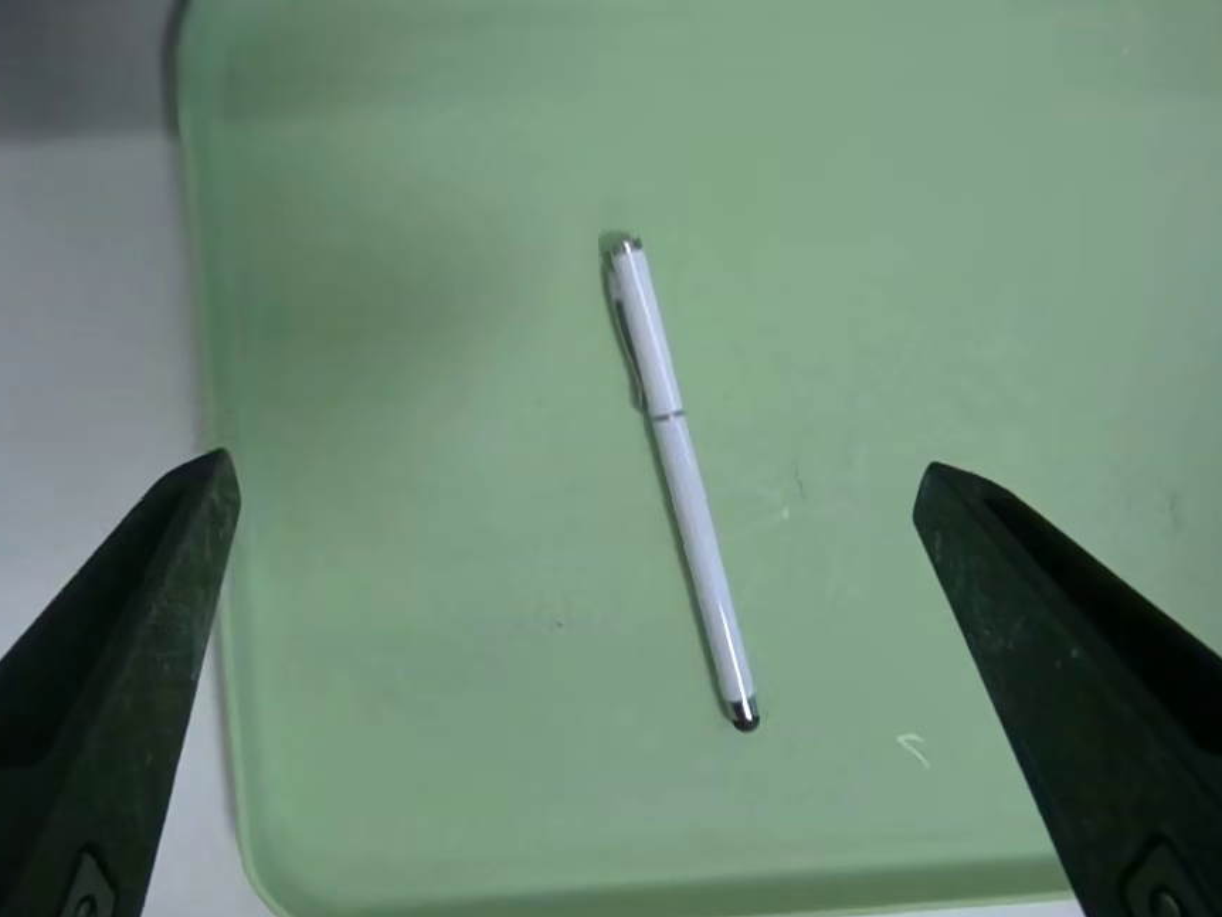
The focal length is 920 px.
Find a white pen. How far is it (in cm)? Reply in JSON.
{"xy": [630, 278], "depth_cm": 23.8}
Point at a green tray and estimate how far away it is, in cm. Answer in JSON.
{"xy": [995, 214], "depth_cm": 24.8}
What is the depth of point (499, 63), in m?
0.237
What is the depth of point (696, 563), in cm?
25.0
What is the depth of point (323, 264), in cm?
24.1
